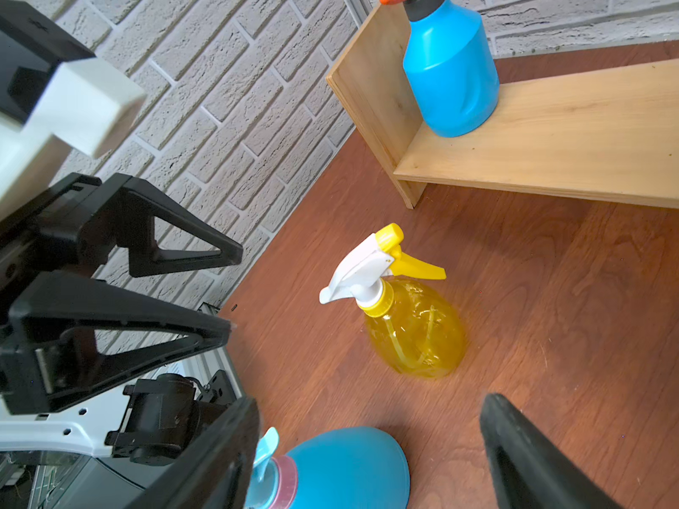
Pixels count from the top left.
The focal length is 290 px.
In the direction the gripper is pointing, how far off is the translucent yellow trigger bottle at pixel (413,331), in cm? Digits only.
Answer:
14.1
Along the approach axis only, how far from the fingertips to the light-wood shelf rack at pixel (597,132), in cm? Digits only.
Answer:
23.2
How far sideways must you move the gripper to be aligned with the translucent yellow trigger bottle at pixel (413,331), in cm? Digits only. Count right as positive.
Answer:
3.6
For alignment with the light-wood shelf rack at pixel (597,132), how should the TCP move across and up or down in its own frame, in cm? Digits only. Count right and down as positive.
Answer:
21.4, -6.0
